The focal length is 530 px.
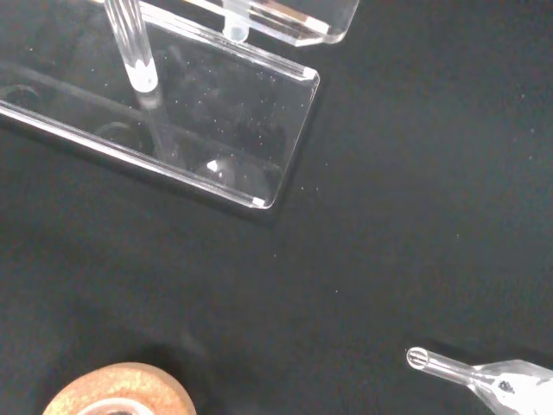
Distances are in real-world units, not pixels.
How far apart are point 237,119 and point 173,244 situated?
8.5 centimetres

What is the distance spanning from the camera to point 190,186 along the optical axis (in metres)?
0.311

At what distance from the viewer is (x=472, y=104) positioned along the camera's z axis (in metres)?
0.342

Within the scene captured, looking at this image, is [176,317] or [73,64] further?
[73,64]

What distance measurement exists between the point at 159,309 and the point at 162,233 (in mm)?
43

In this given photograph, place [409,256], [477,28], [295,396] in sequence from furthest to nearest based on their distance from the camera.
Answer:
[477,28] > [409,256] > [295,396]

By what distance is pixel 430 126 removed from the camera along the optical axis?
336 millimetres

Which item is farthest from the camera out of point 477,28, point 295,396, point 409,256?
point 477,28

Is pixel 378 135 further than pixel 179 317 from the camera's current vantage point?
Yes

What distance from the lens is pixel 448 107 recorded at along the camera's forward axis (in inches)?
13.38

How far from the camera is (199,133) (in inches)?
12.49

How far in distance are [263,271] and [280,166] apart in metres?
0.065

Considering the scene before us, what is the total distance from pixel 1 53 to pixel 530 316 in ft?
1.150

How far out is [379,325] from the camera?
12.00 inches

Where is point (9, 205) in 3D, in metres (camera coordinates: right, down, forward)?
(-0.150, -0.002, 0.298)

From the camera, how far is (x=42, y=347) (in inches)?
11.16

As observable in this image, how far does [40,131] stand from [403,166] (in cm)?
21.7

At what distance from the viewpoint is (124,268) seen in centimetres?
29.7

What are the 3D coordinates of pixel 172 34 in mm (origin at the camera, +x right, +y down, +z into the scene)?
(-66, -108, 329)

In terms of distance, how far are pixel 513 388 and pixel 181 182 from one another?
0.218m

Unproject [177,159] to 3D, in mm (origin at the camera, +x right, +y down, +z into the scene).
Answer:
(-60, -29, 313)

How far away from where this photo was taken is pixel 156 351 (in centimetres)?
28.9
